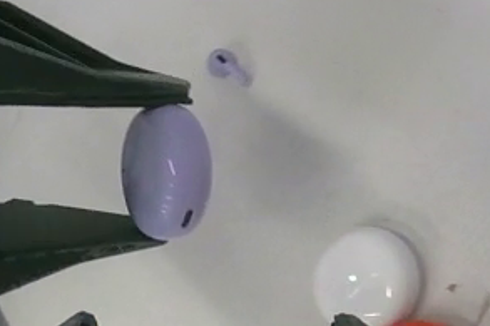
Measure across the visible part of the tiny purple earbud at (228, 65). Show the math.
True span ~ 2.6 cm
Edge pixels: (207, 58), (248, 72)
Span in the image = sqrt((248 - 207)**2 + (72 - 58)**2) = 43 px
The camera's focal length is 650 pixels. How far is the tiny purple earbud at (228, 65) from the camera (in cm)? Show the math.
Distance = focal length * true span / span in the image = 650 * 2.6 / 43 = 39.3 cm
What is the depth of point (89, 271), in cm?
43.6
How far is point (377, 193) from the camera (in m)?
0.309
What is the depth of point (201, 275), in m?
0.372
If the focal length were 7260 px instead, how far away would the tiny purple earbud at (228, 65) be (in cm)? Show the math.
Distance = focal length * true span / span in the image = 7260 * 2.6 / 43 = 439.0 cm
